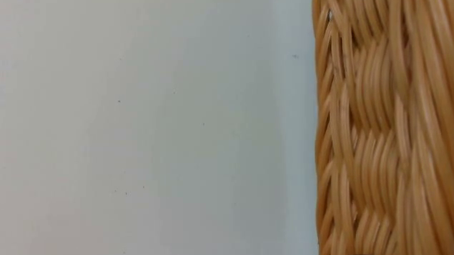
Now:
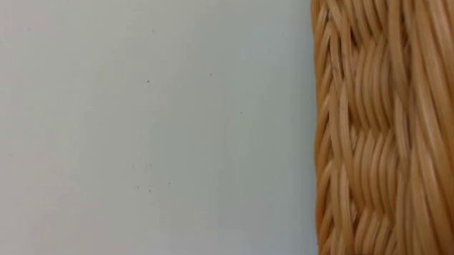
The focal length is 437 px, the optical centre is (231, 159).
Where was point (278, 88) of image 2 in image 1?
[235, 100]
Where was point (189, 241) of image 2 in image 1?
[163, 237]
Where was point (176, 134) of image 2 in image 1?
[146, 145]
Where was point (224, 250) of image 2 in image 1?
[196, 243]
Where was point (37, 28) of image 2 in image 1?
[20, 64]
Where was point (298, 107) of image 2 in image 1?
[255, 116]
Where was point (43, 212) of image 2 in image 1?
[33, 216]
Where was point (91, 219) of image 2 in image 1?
[74, 221]
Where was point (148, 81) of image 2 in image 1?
[118, 102]
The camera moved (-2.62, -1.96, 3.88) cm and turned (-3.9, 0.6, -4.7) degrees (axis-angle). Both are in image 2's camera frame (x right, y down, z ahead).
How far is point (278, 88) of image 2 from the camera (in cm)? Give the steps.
Match in image 1: (235, 100)
Lens distortion: small
Without the rotation = (235, 100) rotated by (3.9, -0.6, 4.7) degrees = (237, 70)
Disparity in x = 237 - 278 = -41 px
Pixels from centre = 237 - 231 = 6 px
Depth = (focal length · move right - pixels from centre · move ahead) / disparity = (437 · (-2.62) - 6 · 3.88) / (-41) = (-1144.94 - 23.28) / (-41) = -1168.22 / (-41) = 28.5 cm
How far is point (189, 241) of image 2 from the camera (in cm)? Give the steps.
Match in image 1: (163, 237)
Lens distortion: small
Without the rotation = (163, 237) rotated by (3.9, -0.6, 4.7) degrees = (154, 201)
Disparity in y = 201 - 241 = -40 px
Pixels from centre = 201 - 159 = 42 px
Depth = (focal length · move down - pixels from centre · move ahead) / disparity = (437 · (-1.96) - 42 · 3.88) / (-40) = (-856.52 - 162.96) / (-40) = -1019.48 / (-40) = 25.5 cm
